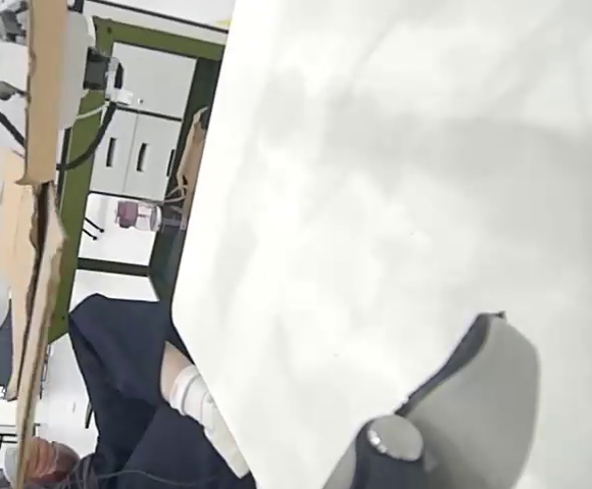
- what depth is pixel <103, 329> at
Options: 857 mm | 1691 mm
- 857 mm
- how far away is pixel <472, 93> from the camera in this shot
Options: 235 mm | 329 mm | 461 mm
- 329 mm
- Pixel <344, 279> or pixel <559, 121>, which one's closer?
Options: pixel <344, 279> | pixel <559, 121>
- pixel <559, 121>
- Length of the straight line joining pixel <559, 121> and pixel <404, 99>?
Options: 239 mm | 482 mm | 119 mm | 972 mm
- 119 mm
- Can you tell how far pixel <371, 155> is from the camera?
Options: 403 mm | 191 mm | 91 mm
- 403 mm
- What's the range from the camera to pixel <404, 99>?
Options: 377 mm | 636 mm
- 377 mm
